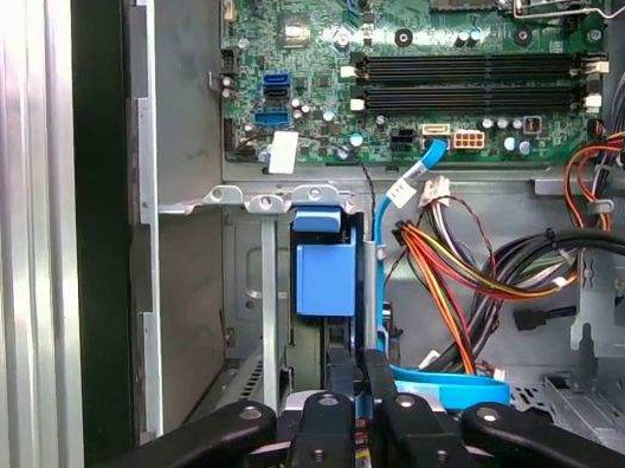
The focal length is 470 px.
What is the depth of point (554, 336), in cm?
31.3
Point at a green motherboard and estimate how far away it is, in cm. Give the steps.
Pixel: (352, 41)
Edges: (223, 33), (603, 33)
Apparent span = 603 - 223 = 380 px
Actual span ~ 24.0 cm
Distance = focal length * actual span / apparent span = 470 * 24.0 / 380 = 29.7 cm
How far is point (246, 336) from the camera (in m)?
0.330
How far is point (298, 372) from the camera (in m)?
0.176
